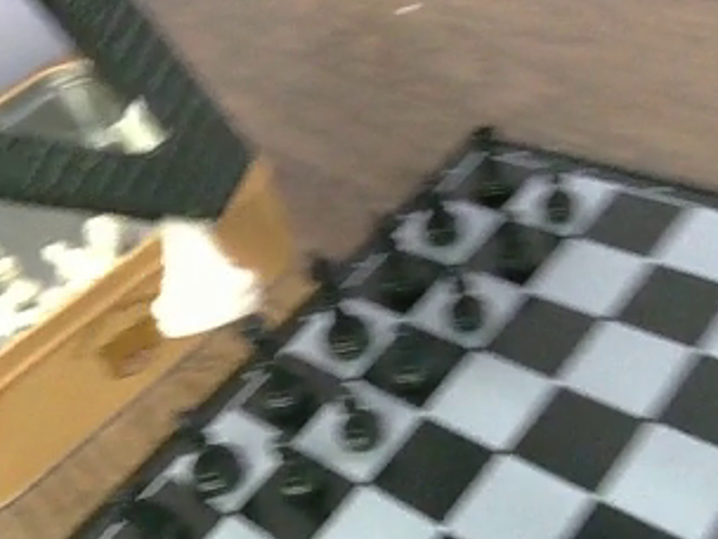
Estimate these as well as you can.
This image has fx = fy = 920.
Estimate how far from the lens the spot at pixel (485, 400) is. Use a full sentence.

The depth of the spot at pixel (485, 400) is 30.2 centimeters.

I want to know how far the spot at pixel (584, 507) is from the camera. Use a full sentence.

The spot at pixel (584, 507) lies at roughly 26.4 centimeters from the camera.

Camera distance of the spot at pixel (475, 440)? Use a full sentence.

The distance from the camera to the spot at pixel (475, 440) is 29.2 centimeters.

